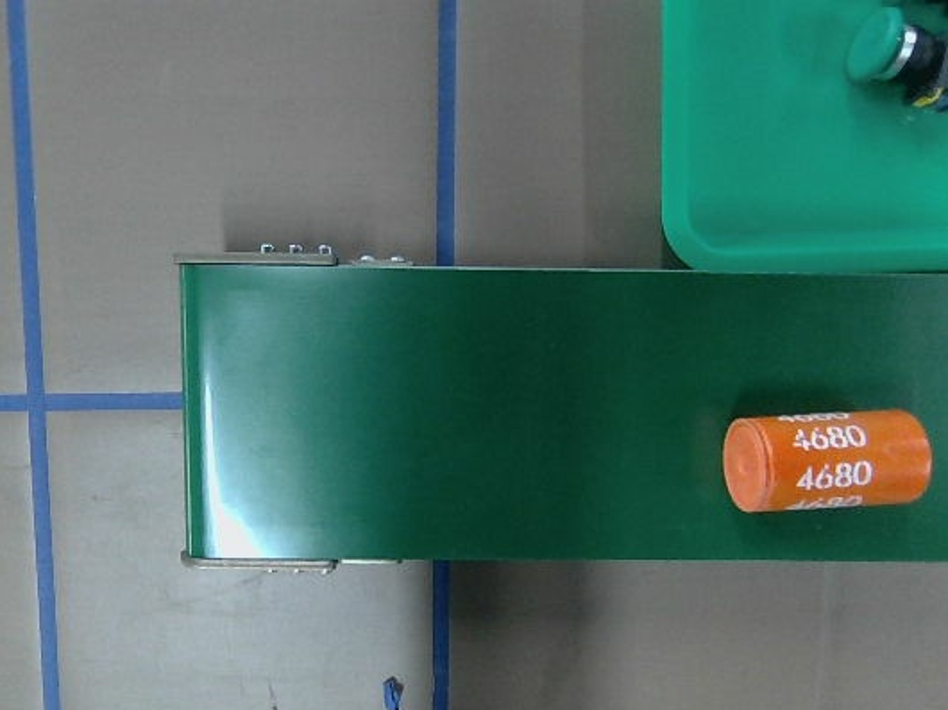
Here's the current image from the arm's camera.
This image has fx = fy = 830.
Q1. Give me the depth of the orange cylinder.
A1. Depth: 37.9 cm.

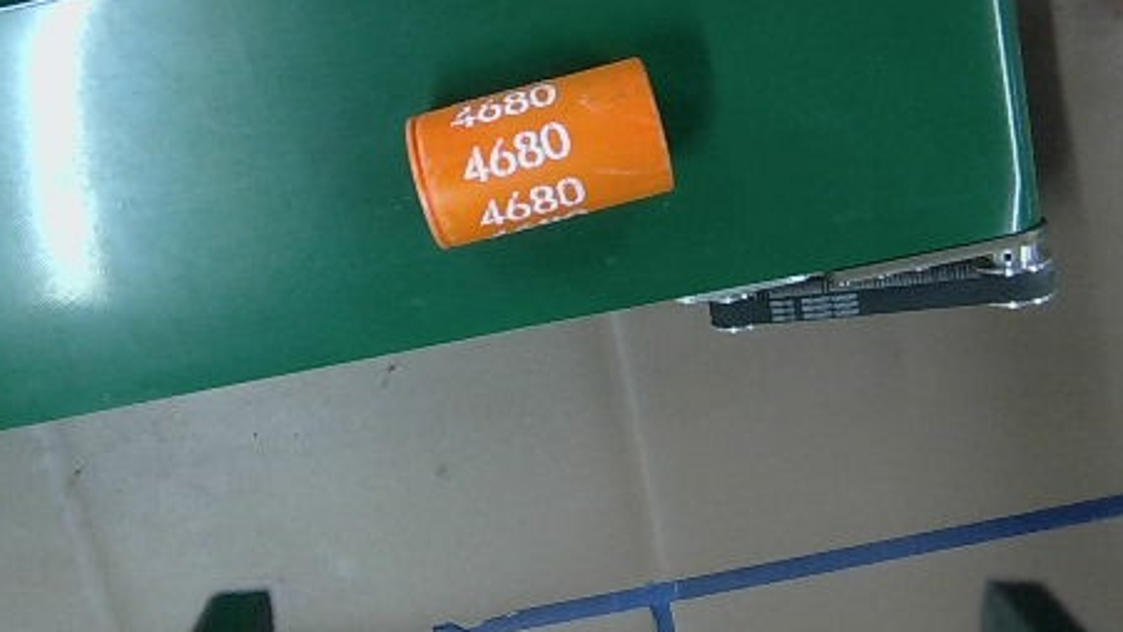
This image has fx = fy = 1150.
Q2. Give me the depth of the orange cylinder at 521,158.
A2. Depth: 36.0 cm.

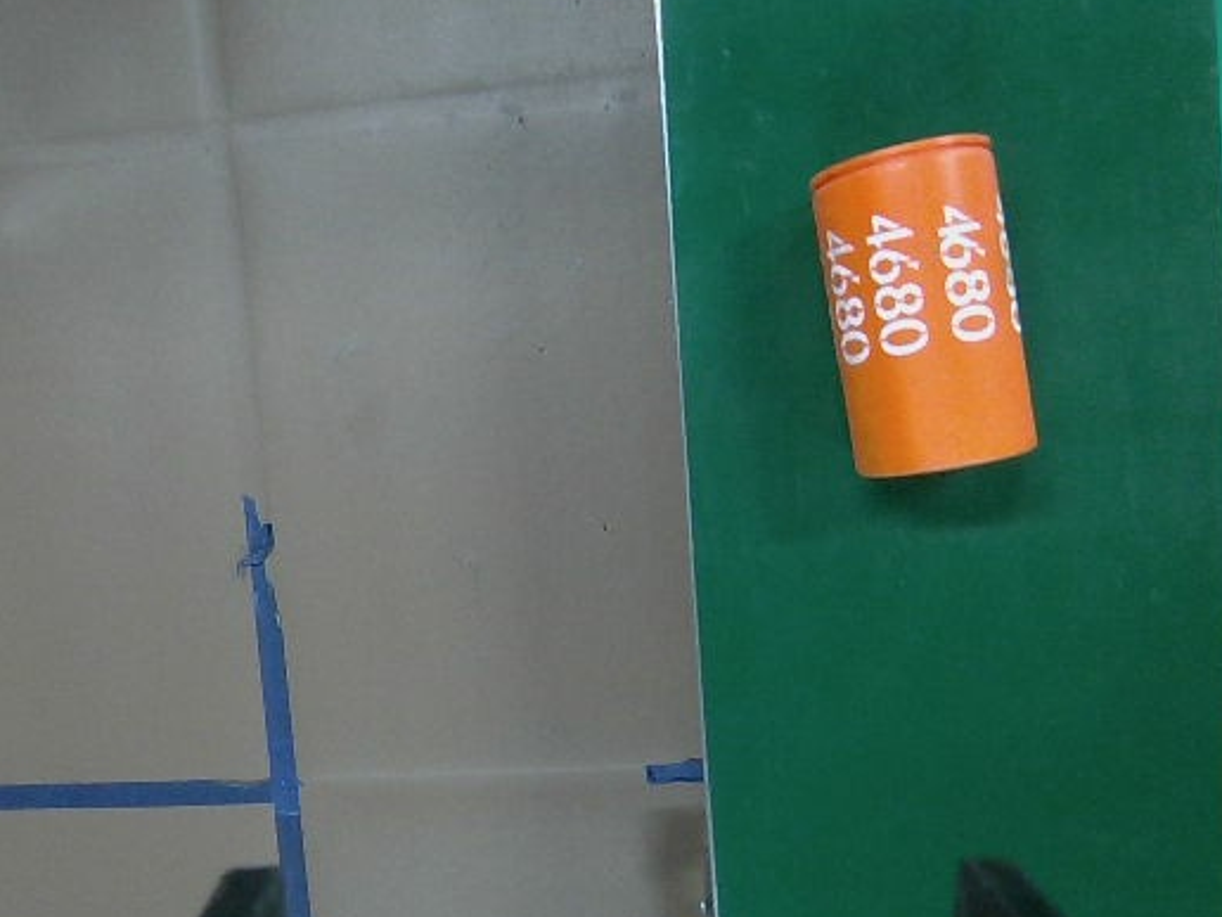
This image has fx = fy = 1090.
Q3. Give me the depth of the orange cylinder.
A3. Depth: 27.5 cm.

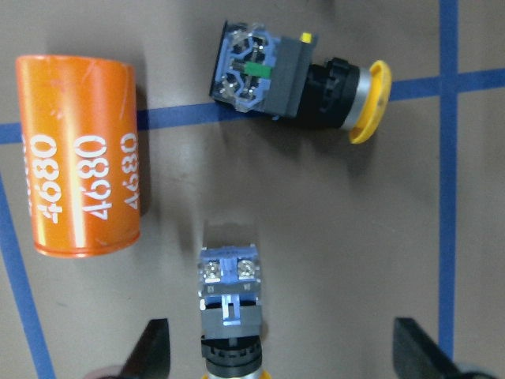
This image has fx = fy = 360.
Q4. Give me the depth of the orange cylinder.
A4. Depth: 13.9 cm.

